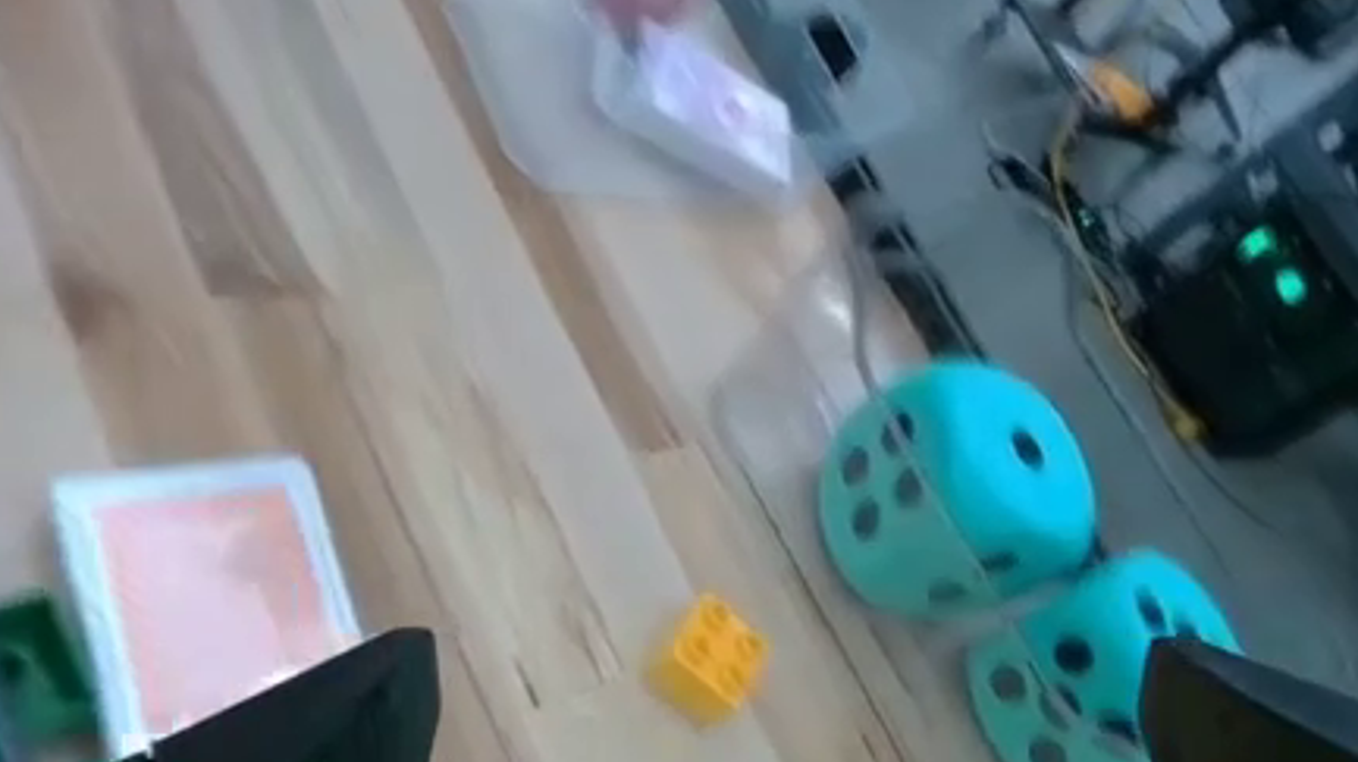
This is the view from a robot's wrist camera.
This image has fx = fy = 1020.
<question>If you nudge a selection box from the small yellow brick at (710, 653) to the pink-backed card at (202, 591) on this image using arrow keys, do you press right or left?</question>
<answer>Left</answer>
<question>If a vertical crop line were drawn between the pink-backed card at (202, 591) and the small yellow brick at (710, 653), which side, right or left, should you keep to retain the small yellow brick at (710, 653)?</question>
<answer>Right</answer>
